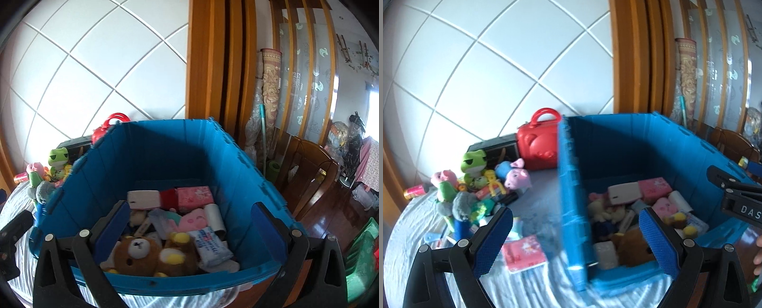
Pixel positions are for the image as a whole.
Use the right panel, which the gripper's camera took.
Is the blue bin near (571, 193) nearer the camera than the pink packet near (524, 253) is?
yes

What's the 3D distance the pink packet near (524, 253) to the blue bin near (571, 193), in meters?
It comes to 0.290 meters.

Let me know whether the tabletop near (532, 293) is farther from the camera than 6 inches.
yes

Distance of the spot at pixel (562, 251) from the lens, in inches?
About 16.6 inches from the camera.

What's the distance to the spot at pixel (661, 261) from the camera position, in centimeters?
I'd estimate 6.5 centimeters.

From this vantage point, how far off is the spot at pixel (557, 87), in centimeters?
The spot at pixel (557, 87) sits about 82.7 centimeters away.

